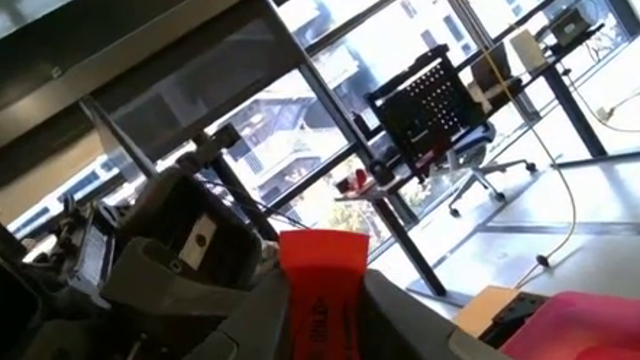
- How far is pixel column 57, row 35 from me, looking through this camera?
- Its depth is about 286 cm.
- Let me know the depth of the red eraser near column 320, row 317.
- The camera is 10 cm from the red eraser near column 320, row 317.
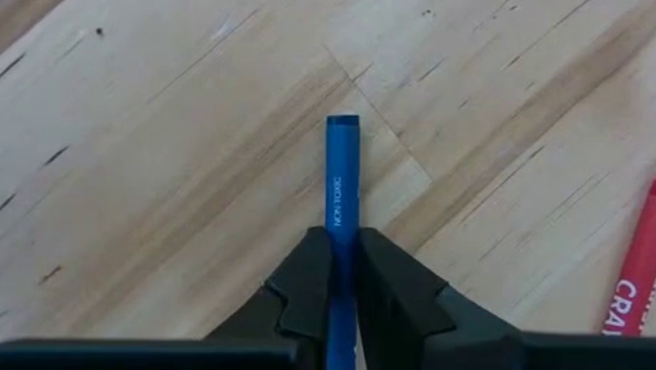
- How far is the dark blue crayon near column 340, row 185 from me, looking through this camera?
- Its depth is about 10 cm.
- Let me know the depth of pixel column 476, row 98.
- The camera is 10 cm from pixel column 476, row 98.
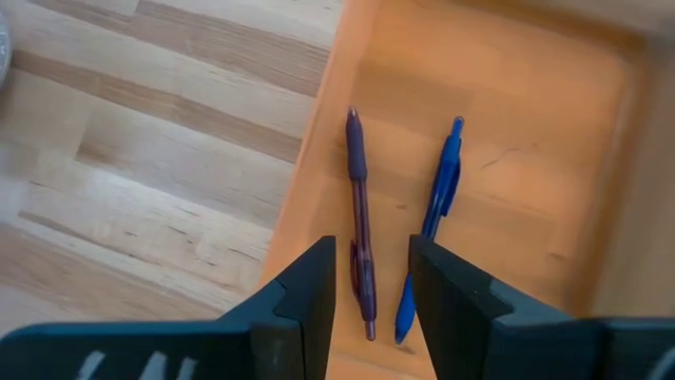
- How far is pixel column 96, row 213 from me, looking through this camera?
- Its depth is about 22 cm.
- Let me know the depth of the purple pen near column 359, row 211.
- The camera is 22 cm from the purple pen near column 359, row 211.
